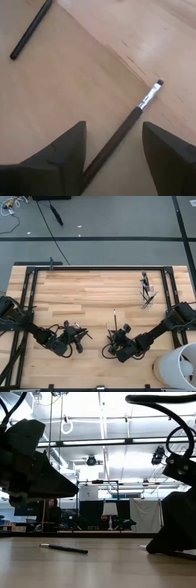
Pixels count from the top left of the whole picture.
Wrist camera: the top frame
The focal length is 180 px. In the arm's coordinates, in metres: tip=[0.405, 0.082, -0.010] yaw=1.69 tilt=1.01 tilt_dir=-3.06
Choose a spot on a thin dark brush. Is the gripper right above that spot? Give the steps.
Thin dark brush: pixel (136, 117)
Spot straight below the gripper: (115, 132)
Offset right in the picture ≈ 0.015 m
Offset up in the picture ≈ 0.011 m
Picture right, in the arm's axes = (cos(yaw), sin(yaw)) = (cos(1.69), sin(1.69)) = (-0.119, 0.993)
Picture up, in the arm's axes = (-sin(yaw), cos(yaw)) = (-0.993, -0.119)
Move = offset right × picture right + offset up × picture up = 0.015 × (-0.119, 0.993) + 0.011 × (-0.993, -0.119) = (-0.013, 0.014) m
New position = tip + move = (0.405, 0.082) + (-0.013, 0.014) = (0.392, 0.096) m
Length of the move = √((-0.013)² + 0.014²) = 0.019 m
Lined up (within 0.02 m)? 0.019 < 0.02, so yes
